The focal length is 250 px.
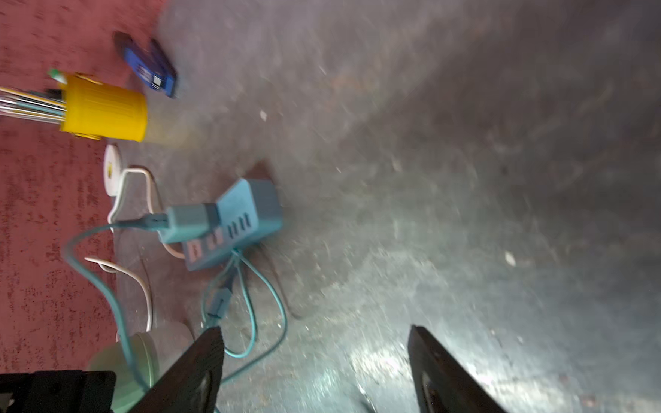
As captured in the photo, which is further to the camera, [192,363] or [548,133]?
[548,133]

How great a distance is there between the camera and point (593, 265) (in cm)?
12.3

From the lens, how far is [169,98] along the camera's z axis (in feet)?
1.310

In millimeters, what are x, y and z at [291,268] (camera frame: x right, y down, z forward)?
(-38, 55, 240)

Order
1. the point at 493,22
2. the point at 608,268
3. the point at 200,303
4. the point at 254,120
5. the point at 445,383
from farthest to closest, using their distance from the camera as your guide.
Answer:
the point at 200,303
the point at 254,120
the point at 493,22
the point at 608,268
the point at 445,383

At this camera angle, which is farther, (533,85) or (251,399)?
(251,399)

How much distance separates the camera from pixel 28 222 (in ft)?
1.841

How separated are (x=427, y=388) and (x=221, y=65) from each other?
353mm

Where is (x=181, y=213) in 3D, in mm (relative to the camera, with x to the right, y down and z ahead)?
(-140, 6, 226)

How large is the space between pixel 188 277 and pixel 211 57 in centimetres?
29.5

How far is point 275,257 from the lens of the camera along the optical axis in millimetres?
254

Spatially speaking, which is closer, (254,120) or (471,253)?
(471,253)

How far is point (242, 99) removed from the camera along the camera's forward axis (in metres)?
0.279

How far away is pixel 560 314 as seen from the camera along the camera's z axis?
130 mm

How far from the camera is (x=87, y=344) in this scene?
0.603m

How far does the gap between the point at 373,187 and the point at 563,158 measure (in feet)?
0.327

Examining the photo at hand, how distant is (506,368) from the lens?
0.144m

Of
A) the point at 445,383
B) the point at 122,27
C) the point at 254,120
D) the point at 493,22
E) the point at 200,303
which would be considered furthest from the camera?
the point at 122,27

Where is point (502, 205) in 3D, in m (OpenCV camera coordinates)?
(0.092, -0.001, 0.142)

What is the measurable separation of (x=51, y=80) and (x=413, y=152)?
83.3 centimetres

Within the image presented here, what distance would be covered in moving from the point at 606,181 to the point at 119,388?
45.5 cm

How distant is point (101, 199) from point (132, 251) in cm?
27.4

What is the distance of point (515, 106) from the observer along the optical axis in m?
0.137
